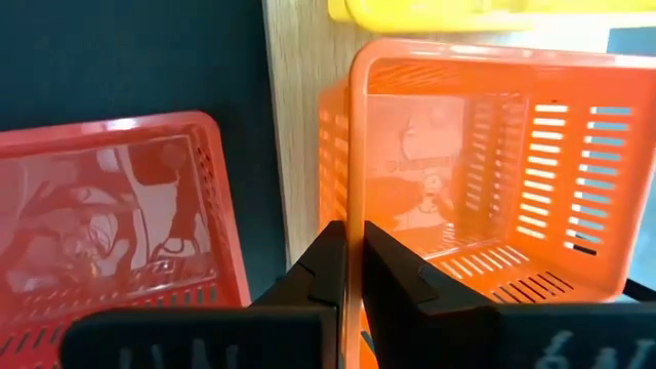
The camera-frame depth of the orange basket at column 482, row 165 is 7.8 inches.
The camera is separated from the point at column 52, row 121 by 6.1 inches.
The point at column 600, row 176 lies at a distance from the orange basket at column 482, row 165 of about 2.2 inches.
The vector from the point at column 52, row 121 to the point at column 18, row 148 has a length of 0.7 inches.
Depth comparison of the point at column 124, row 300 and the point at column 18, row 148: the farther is the point at column 124, row 300.
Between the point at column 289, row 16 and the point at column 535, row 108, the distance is 5.8 inches.
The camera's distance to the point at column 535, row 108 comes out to 7.5 inches.
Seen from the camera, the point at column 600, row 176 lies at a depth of 6.6 inches.
